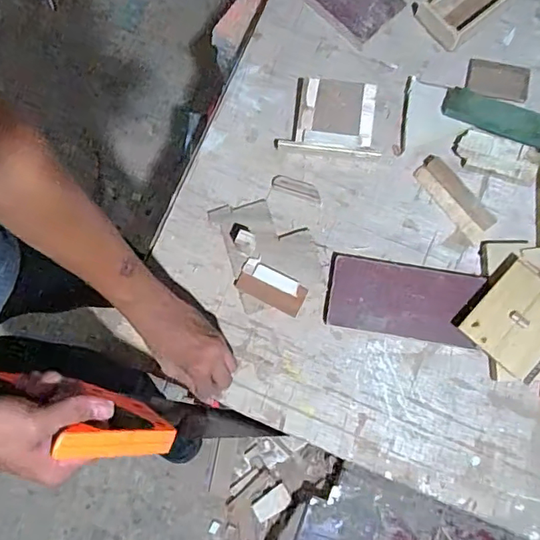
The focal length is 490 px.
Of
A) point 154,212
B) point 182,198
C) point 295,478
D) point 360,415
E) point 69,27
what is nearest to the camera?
point 360,415

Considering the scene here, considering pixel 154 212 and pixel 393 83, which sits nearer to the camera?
pixel 393 83

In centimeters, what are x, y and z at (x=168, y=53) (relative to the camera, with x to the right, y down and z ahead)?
(-33.3, -70.8, 159.5)

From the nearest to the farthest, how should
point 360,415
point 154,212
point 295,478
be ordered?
point 360,415, point 295,478, point 154,212

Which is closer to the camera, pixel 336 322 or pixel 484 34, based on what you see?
pixel 336 322

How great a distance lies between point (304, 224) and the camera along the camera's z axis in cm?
66.2

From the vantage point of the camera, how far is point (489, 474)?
596mm

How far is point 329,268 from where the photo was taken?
25.33 inches

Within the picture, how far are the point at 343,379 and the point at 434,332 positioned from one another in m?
0.128

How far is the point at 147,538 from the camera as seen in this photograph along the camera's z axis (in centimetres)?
123.8

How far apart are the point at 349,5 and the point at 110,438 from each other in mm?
645

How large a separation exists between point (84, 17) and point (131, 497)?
1.505 metres

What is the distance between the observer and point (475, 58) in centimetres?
69.3

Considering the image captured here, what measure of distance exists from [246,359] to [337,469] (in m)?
0.721

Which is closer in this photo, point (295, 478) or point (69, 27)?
point (295, 478)

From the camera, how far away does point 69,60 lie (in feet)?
5.238

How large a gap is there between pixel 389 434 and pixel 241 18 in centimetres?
71.1

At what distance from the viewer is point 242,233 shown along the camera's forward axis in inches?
23.96

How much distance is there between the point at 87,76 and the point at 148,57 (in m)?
0.204

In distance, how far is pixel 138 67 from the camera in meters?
1.586

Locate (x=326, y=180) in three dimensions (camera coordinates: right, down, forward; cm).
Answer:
(7.8, -12.3, 67.1)

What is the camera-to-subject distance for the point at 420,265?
646mm

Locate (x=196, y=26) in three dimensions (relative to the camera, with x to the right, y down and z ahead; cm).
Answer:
(-24.2, -79.8, 159.9)
